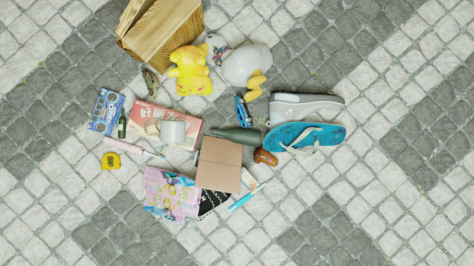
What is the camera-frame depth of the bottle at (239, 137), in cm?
115.8
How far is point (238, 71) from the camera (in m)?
1.050
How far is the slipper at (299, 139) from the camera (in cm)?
112.9
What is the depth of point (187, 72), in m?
1.055
